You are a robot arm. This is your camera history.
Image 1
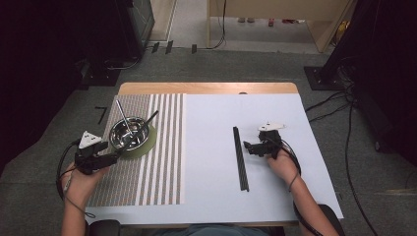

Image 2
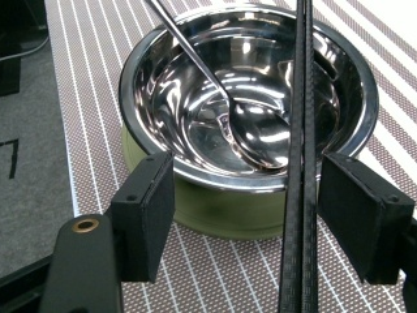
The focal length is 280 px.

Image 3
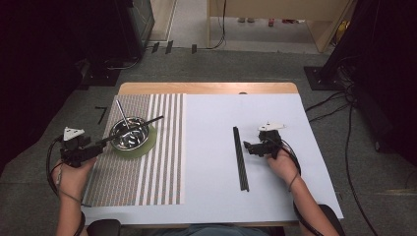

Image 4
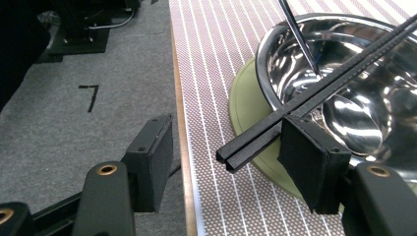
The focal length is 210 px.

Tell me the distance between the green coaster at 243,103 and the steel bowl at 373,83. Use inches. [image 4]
4.3 inches
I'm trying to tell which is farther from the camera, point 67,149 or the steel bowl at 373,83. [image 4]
point 67,149
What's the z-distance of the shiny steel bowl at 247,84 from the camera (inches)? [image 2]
8.1 inches
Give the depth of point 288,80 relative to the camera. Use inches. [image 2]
7.8 inches
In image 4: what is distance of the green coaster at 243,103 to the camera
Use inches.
7.0 inches
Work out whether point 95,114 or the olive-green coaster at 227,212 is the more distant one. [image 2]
point 95,114
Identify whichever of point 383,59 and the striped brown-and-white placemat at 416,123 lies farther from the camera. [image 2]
point 383,59
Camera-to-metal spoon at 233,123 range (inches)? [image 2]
7.0 inches
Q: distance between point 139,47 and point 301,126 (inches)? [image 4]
50.7 inches
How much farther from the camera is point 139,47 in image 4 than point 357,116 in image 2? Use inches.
42.7 inches
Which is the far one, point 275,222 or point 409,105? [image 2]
point 409,105
